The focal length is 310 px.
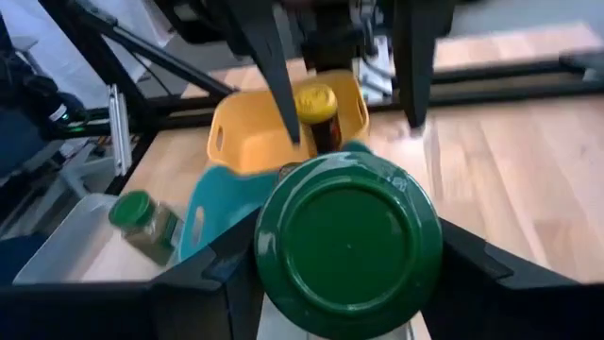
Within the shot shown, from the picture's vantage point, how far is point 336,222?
70 mm

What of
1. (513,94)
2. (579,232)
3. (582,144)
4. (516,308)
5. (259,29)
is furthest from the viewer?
(513,94)

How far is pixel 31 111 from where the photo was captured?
607 mm

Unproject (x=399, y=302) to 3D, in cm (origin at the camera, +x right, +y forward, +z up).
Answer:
(2.2, 6.9, -3.0)

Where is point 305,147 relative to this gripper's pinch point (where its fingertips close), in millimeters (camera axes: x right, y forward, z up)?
(-5, 359, 50)

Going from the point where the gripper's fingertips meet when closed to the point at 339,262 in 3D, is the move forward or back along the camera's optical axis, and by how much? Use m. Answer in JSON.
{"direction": "back", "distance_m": 0.040}

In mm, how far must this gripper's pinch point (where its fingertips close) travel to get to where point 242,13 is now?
100

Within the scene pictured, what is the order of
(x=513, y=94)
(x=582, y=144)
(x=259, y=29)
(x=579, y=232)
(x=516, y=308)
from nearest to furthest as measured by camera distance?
(x=516, y=308) → (x=259, y=29) → (x=579, y=232) → (x=582, y=144) → (x=513, y=94)

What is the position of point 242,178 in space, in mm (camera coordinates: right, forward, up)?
(-75, 386, -13)

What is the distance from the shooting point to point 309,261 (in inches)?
2.73

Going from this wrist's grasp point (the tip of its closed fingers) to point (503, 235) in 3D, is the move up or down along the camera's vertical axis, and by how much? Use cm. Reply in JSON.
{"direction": "down", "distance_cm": 5.1}

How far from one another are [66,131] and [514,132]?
2.638 feet

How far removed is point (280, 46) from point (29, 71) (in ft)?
2.334

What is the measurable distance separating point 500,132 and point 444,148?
0.243 feet

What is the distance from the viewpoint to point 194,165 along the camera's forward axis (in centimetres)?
51.2

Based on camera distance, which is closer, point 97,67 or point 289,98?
point 289,98

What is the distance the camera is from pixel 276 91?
5.51 inches

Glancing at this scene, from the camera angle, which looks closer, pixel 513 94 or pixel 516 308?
pixel 516 308

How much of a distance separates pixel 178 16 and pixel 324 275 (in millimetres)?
157

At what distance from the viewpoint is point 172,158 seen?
54.2cm

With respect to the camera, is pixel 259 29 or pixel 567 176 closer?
pixel 259 29

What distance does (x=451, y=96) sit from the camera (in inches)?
17.56

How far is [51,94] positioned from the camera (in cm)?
63.0

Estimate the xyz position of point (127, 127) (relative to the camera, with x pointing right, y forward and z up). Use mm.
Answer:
(-309, 542, 74)

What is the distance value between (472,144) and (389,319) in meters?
0.395

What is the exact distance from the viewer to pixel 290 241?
7.0 cm
